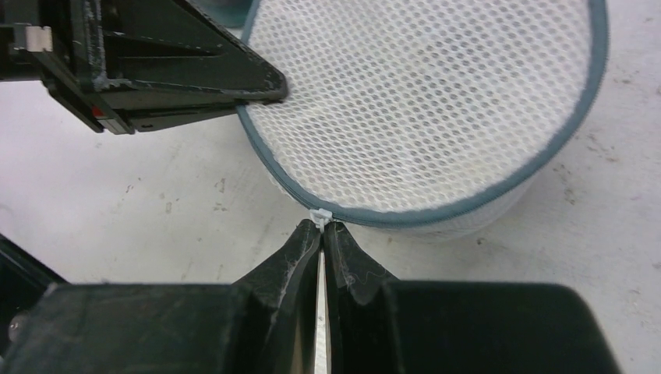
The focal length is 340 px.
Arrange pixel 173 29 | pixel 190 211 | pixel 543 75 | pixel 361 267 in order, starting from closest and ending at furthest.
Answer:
1. pixel 361 267
2. pixel 543 75
3. pixel 173 29
4. pixel 190 211

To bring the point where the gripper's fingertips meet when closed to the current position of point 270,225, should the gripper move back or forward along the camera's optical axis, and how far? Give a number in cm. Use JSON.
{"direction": "forward", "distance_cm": 13.6}

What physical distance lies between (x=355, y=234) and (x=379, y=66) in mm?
143

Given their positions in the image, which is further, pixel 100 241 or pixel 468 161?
pixel 100 241

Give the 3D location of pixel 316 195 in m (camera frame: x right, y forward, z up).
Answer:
(-0.005, 0.145, -0.004)

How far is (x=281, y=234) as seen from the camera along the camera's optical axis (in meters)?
0.280

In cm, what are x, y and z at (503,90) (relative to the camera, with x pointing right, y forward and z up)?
(6.8, 13.0, 3.7)

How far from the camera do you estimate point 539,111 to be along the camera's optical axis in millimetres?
123

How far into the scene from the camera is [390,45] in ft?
0.488

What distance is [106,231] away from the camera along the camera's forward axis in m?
0.343

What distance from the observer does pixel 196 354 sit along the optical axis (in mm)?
31

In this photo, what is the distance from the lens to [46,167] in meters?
0.407

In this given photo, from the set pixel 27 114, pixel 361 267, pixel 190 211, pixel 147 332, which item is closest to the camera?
pixel 147 332

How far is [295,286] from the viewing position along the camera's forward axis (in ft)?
0.248

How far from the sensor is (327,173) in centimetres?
14.8

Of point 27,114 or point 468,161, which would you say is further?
point 27,114

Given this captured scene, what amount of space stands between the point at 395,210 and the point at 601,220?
0.551ft

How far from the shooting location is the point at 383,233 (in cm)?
25.4

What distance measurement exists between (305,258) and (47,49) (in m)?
0.113

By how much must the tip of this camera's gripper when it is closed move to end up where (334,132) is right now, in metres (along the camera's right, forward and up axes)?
(0.006, 0.003, 0.043)

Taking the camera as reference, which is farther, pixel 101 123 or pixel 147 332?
pixel 101 123

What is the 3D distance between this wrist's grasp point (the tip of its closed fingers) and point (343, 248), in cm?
4.4

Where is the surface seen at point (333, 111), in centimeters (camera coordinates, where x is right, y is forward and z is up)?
(0.2, 15.5, 3.5)

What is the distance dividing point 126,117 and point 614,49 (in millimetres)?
321

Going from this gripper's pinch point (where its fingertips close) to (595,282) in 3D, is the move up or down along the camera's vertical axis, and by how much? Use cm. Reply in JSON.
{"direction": "down", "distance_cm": 4.0}

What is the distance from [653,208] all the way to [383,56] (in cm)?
19.8

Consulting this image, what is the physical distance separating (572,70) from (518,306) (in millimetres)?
124
